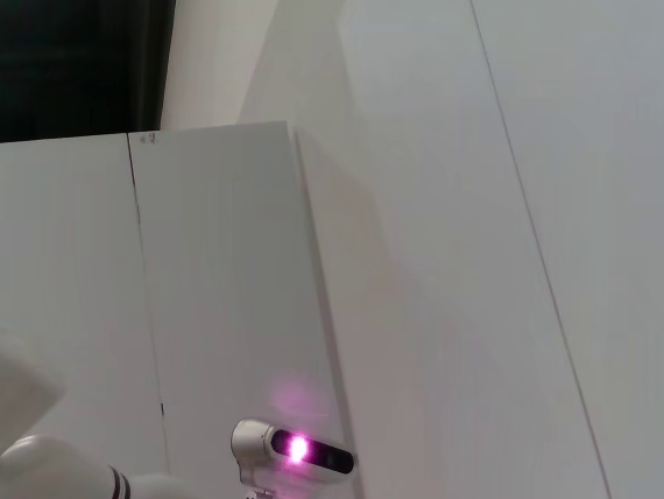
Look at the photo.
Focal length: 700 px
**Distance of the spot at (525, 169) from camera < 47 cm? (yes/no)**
No

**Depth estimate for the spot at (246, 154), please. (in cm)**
154.6 cm, roughly.

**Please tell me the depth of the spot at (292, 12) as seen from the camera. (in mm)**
I'd estimate 1479 mm.

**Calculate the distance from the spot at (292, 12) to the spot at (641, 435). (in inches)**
About 43.6 in.

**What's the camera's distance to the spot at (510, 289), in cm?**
I'd say 86.7 cm.

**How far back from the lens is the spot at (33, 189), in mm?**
About 1457 mm from the camera.

